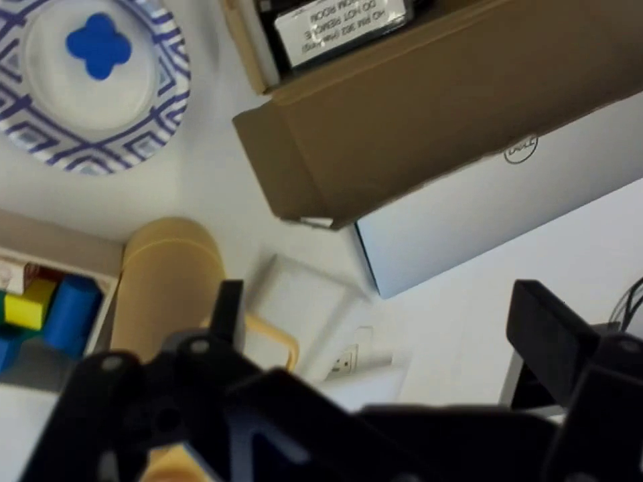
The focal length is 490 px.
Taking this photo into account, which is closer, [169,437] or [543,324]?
[169,437]

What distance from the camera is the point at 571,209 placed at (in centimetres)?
57.3

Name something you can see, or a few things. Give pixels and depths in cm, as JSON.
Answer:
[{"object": "box lid", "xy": [453, 108], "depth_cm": 36.9}, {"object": "tall yellow bottle", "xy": [165, 288], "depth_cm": 35.2}]

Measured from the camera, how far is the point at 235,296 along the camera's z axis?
141 mm

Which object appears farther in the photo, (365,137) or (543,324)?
(365,137)

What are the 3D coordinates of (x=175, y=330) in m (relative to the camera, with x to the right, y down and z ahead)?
(-0.094, 0.058, 0.311)

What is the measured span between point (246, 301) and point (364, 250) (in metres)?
0.133

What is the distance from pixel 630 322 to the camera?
69.8 cm

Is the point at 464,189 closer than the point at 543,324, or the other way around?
the point at 543,324

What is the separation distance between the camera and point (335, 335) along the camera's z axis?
543 mm

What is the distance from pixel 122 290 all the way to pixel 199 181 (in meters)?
0.121

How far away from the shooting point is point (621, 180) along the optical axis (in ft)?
1.888

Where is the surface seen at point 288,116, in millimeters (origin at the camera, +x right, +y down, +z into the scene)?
(-25, -93, 367)

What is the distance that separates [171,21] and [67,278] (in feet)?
0.728

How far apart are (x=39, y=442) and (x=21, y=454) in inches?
18.52

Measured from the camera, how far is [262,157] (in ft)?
1.147

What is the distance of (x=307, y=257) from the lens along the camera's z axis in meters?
0.505

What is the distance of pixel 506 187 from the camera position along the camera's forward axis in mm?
530
